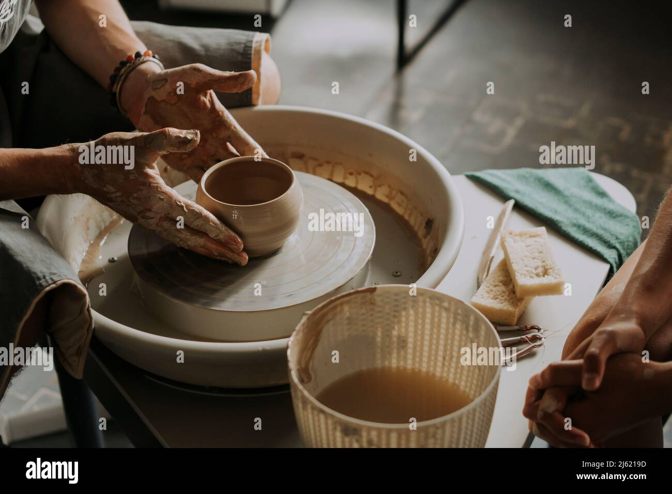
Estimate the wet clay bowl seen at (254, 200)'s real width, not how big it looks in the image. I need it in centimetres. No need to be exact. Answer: 12 cm
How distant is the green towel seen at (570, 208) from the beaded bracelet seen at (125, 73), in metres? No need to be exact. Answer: 0.61 m
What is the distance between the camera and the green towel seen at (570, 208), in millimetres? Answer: 1341 mm
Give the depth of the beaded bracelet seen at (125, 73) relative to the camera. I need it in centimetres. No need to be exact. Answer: 134 cm
